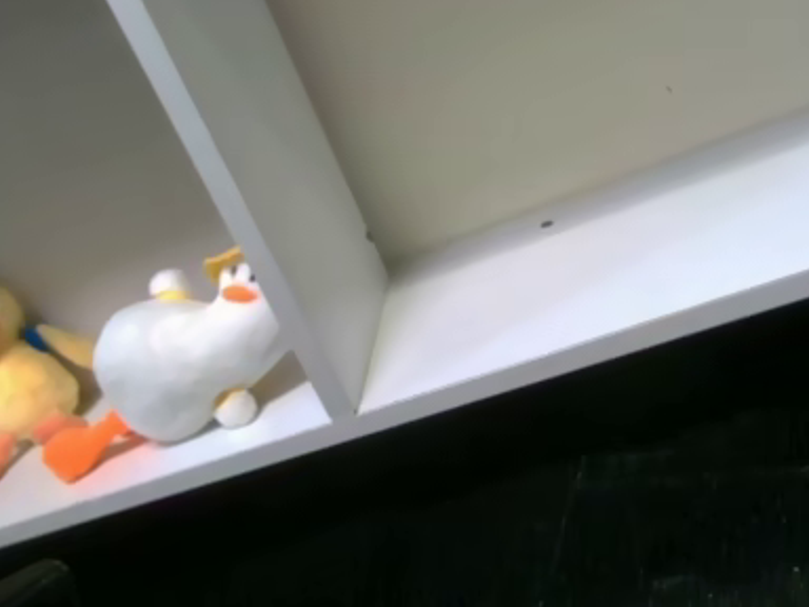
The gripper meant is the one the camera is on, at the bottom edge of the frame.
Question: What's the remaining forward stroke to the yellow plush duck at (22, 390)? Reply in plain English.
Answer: Roughly 31 centimeters ahead of the tips.

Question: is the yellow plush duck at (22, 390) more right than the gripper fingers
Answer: no

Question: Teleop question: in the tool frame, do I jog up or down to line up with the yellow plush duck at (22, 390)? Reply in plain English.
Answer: Shift down.

